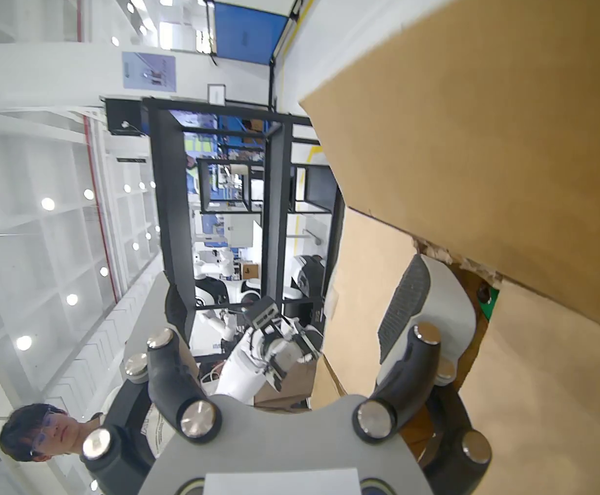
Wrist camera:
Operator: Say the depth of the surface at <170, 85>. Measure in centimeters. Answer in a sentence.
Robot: The camera sees the surface at <170, 85> at a depth of 248.7 centimeters.
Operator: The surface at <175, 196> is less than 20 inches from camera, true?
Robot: no
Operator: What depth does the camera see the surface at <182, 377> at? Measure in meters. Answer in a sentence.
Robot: The range from the camera to the surface at <182, 377> is 0.068 meters.
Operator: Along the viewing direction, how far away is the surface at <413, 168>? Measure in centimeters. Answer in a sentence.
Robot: The surface at <413, 168> is at a depth of 13.3 centimeters.
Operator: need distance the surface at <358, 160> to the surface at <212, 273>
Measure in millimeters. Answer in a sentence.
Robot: Measured point to point, the surface at <358, 160> and the surface at <212, 273> are 1490 millimeters apart.
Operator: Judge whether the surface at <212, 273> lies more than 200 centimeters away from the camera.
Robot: no
